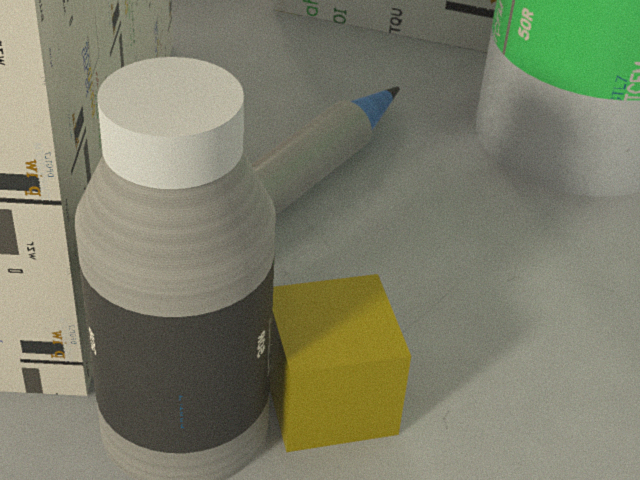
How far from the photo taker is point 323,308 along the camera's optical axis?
27.9 centimetres

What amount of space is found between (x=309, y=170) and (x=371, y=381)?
0.341ft

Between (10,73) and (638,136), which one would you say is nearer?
(10,73)

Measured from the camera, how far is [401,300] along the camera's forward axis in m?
0.328

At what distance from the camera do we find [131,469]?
0.888ft

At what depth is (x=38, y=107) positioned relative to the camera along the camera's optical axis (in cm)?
23.1

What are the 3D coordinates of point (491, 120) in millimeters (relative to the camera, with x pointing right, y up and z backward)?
(62, 43, -384)

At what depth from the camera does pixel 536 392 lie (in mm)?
303

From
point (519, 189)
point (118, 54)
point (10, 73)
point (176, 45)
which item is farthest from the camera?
point (176, 45)

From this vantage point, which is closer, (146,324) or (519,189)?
(146,324)

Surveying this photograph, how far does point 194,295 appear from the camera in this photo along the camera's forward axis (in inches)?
8.95

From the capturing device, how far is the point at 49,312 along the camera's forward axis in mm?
271

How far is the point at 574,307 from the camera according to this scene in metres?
0.330

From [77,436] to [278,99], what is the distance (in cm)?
17.3

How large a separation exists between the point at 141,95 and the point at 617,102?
0.187m

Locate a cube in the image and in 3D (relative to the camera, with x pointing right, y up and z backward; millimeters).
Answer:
(336, 362), at (4, -30, -265)

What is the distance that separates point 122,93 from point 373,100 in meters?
0.179

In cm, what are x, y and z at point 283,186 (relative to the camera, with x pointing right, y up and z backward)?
(-1.2, 1.7, -34.6)
